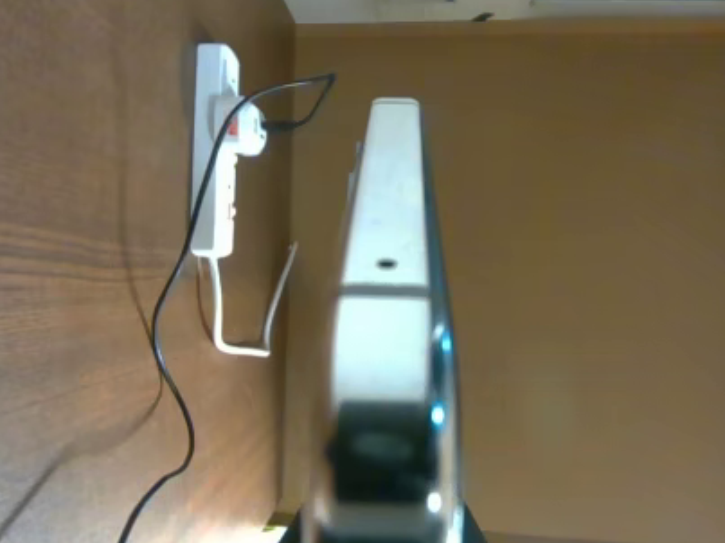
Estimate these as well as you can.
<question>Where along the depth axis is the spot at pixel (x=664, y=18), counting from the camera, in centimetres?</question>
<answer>The camera is 88.5 cm from the spot at pixel (x=664, y=18).</answer>
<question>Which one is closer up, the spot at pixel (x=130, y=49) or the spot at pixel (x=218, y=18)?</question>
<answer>Going with the spot at pixel (x=130, y=49).</answer>
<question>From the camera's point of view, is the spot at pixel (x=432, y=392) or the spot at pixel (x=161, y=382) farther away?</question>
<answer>The spot at pixel (x=161, y=382) is further away.</answer>
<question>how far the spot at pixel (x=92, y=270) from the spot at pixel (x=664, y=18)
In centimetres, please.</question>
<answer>Roughly 90.3 cm in a straight line.</answer>
